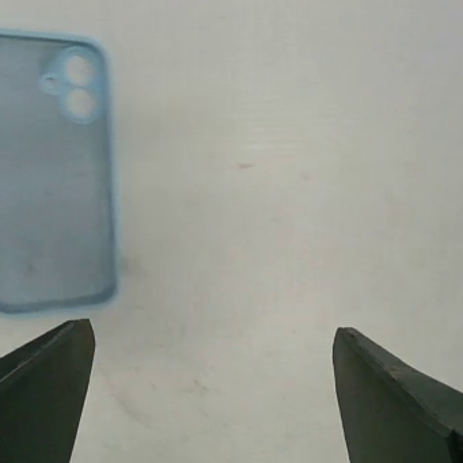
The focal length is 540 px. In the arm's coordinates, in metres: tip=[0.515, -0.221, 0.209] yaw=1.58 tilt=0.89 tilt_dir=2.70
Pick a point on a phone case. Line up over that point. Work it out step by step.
Phone case: at (35, 87)
Going straight down, the gripper lands at: (73, 274)
Offset right in the picture ≈ -0.019 m
Offset up in the picture ≈ 0.103 m
Picture right, in the arm's axes = (cos(yaw), sin(yaw)) = (cos(1.58), sin(1.58)) = (-0.009, 1.000)
Picture up, in the arm's axes = (-sin(yaw), cos(yaw)) = (-1.000, -0.009)
Move = offset right × picture right + offset up × picture up = -0.019 × (-0.009, 1.000) + 0.103 × (-1.000, -0.009) = (-0.103, -0.020) m
New position = tip + move = (0.515, -0.221) + (-0.103, -0.020) = (0.412, -0.241) m
Distance to move = √((-0.103)² + (-0.020)²) = 0.105 m
Lined up to begin with (within 0.02 m)? 0.105 ≥ 0.02, so no
